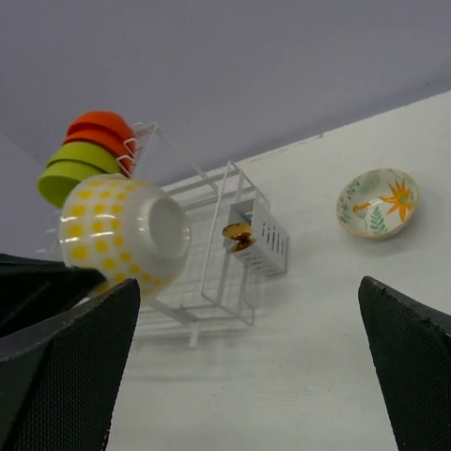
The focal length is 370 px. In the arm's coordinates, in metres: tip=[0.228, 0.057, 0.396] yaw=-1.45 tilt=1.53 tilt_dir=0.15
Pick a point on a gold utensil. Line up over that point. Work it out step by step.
Gold utensil: pixel (239, 235)
Where the gripper would land: (434, 422)
Gap right in the picture ≈ -0.160 m
Gap up in the picture ≈ 0.220 m
Picture right, in the arm's axes = (cos(yaw), sin(yaw)) = (cos(-1.45), sin(-1.45)) = (0.121, -0.993)
Picture up, in the arm's axes = (-sin(yaw), cos(yaw)) = (0.993, 0.121)
Move = gap right × picture right + gap up × picture up = -0.160 × (0.121, -0.993) + 0.220 × (0.993, 0.121) = (0.199, 0.185) m
Target = tip + move = (0.228, 0.057) + (0.199, 0.185) = (0.427, 0.242) m
Length of the move = √(0.199² + 0.185²) = 0.272 m
Lined up to begin with (within 0.02 m)? 0.272 ≥ 0.02, so no
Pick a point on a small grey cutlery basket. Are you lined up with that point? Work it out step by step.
Small grey cutlery basket: pixel (266, 242)
Where the gripper would land: (434, 422)
Gap right in the picture ≈ -0.165 m
Gap up in the picture ≈ 0.260 m
Picture right, in the arm's axes = (cos(yaw), sin(yaw)) = (cos(-1.45), sin(-1.45)) = (0.121, -0.993)
Picture up, in the arm's axes = (-sin(yaw), cos(yaw)) = (0.993, 0.121)
Move = gap right × picture right + gap up × picture up = -0.165 × (0.121, -0.993) + 0.260 × (0.993, 0.121) = (0.238, 0.195) m
Target = tip + move = (0.228, 0.057) + (0.238, 0.195) = (0.466, 0.252) m
Length of the move = √(0.238² + 0.195²) = 0.308 m
Lined up (within 0.02 m)? 0.308 ≥ 0.02, so no
